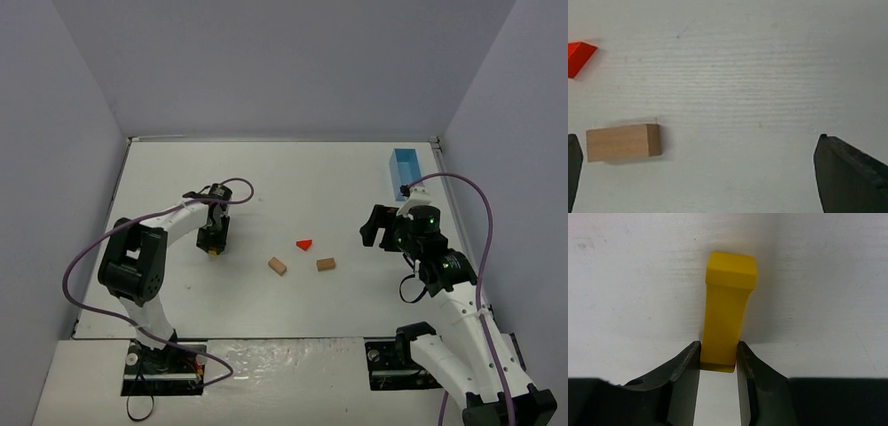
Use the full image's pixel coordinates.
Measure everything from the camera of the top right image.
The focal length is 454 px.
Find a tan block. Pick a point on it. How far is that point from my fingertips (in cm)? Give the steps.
Where the fingertips would meet: at (694, 145), depth ≈ 14.9 cm
Tan block: at (623, 141), depth ≈ 32.9 cm
Ahead = object depth − fingertip depth = 32.9 − 14.9 = 18.0 cm
Right of the fingertips ≈ -5.2 cm
Down from the fingertips ≈ 2.3 cm
Distance = √(ahead² + right² + down²) = √(18.0² + (-5.2)² + 2.3²) = 18.9 cm
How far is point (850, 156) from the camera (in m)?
0.12
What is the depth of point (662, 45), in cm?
35.5
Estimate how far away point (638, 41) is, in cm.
36.1
